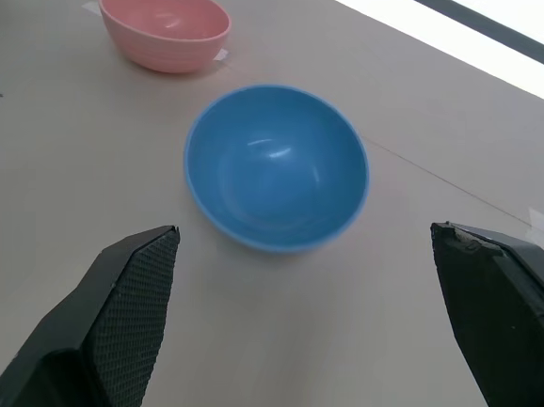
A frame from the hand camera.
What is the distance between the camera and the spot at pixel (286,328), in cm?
Roughly 24.8 cm.
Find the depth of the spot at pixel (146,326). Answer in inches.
That's 3.1 in.
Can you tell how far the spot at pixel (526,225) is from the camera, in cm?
Close to 39.3 cm.
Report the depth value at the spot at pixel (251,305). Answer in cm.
Its depth is about 25.1 cm.
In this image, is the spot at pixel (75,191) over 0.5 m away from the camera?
No.
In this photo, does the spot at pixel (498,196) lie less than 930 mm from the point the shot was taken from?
Yes.
